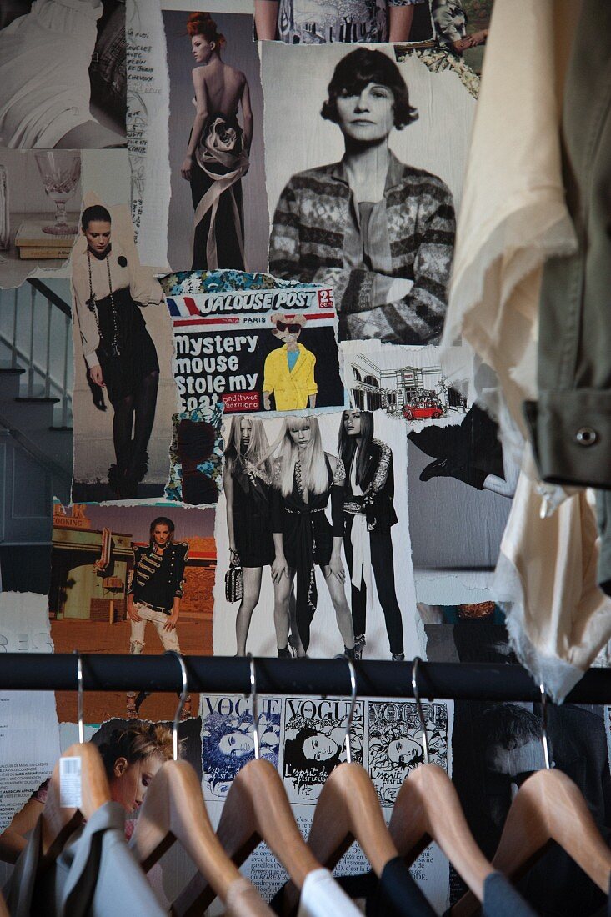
Question: Looking at this photo, what's the depth of the wooden coat hanger at (x=181, y=818)? Measure in cm. Just the number.
Answer: 96.2

